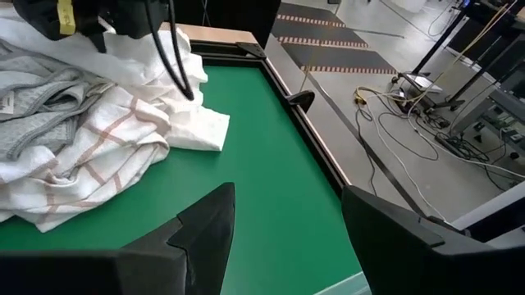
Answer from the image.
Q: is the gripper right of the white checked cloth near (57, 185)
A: Yes
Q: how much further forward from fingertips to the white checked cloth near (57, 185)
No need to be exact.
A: About 14 cm, forward only.
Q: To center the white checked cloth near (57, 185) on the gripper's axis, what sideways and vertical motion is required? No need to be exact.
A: Move 22 cm to the left and 7 cm down.
